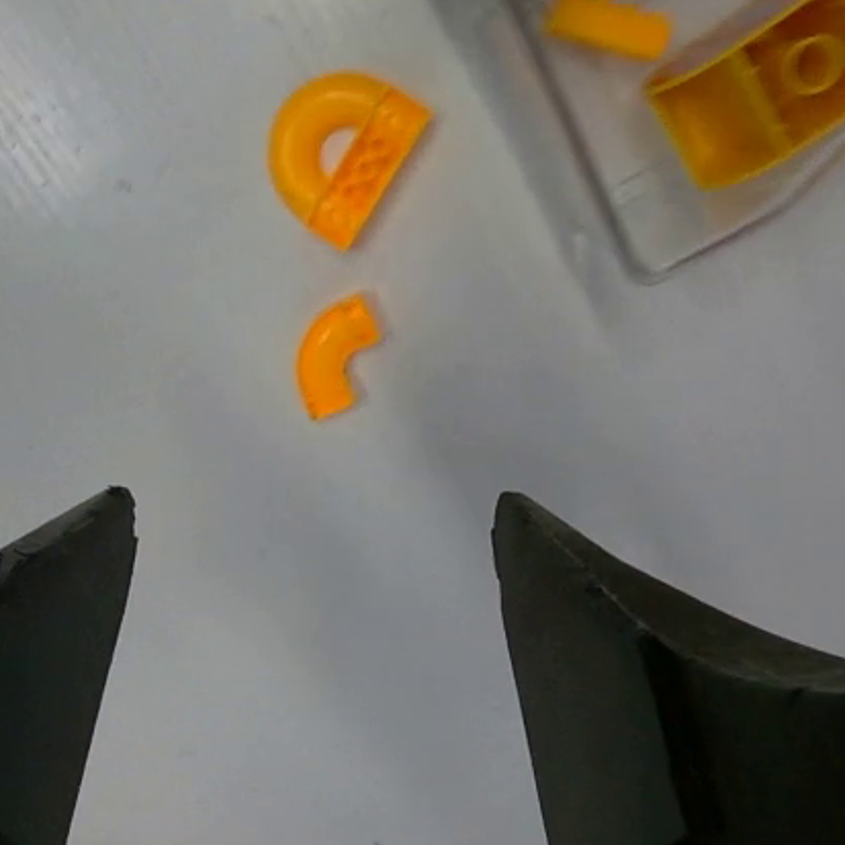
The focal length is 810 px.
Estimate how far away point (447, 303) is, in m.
0.26
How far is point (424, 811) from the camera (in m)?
0.33
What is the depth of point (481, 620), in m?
0.30
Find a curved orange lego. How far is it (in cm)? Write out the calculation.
Position in the image: (348, 330)
Opposite edges: (310, 415), (359, 296)
Span in the image = sqrt((359 - 310)**2 + (415 - 296)**2) = 129 px
True span ~ 4.2 cm
Depth = focal length * true span / span in the image = 810 * 4.2 / 129 = 26.4 cm
